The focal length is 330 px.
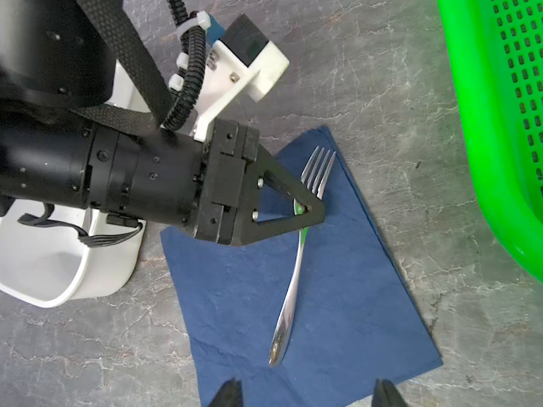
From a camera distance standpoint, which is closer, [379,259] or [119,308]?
[379,259]

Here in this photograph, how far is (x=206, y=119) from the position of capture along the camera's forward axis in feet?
0.693

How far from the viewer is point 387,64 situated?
0.918 feet

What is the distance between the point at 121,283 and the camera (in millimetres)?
358

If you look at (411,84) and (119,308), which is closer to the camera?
(411,84)

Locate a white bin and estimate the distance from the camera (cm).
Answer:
[38,285], 37.9 cm

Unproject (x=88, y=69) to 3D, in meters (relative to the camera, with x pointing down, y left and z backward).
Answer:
(-0.059, 0.085, -0.167)

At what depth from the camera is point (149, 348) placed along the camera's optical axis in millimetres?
335

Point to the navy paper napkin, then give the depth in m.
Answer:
(343,300), 0.249 m

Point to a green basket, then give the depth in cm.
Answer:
(490, 135), 13.9 cm

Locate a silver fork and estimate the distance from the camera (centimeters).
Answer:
(292,285), 27.1 centimeters

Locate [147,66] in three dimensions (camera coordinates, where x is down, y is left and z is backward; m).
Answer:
(-0.067, 0.063, -0.181)

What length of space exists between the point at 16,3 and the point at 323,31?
251mm

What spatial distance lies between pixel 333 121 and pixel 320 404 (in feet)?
0.715

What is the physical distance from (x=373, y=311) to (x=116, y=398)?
273 mm

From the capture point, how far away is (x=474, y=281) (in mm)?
209

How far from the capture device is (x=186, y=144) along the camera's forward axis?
0.684 feet

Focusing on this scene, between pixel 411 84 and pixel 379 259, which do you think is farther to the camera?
pixel 411 84

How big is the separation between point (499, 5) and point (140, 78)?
0.866ft

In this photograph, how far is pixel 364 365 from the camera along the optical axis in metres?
0.230

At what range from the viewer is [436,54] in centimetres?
26.0
